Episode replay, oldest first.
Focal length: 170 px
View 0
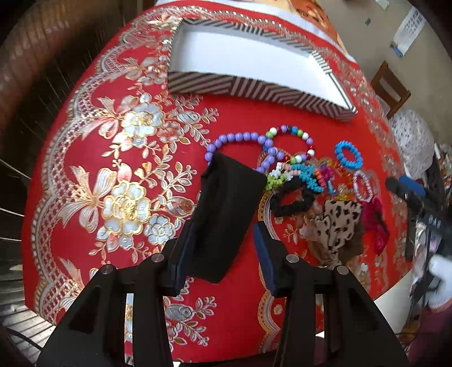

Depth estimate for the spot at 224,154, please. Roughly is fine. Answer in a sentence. Its depth is about 18cm.
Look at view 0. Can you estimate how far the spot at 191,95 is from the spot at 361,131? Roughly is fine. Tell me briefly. Roughly 35cm in a straight line.
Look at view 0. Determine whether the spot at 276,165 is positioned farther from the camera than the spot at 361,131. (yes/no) No.
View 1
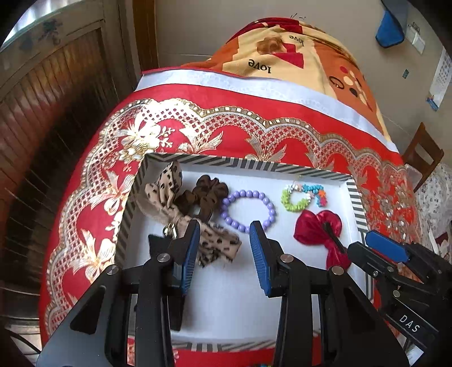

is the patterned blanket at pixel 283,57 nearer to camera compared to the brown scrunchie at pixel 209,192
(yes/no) No.
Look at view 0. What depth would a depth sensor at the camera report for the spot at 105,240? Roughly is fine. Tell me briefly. 13cm from the camera.
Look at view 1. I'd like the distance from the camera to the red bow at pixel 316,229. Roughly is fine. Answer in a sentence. Its depth is about 21cm.
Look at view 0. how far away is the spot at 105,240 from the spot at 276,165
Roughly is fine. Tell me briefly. Just about 20cm.
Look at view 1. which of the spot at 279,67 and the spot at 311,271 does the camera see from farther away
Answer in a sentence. I think the spot at 279,67.
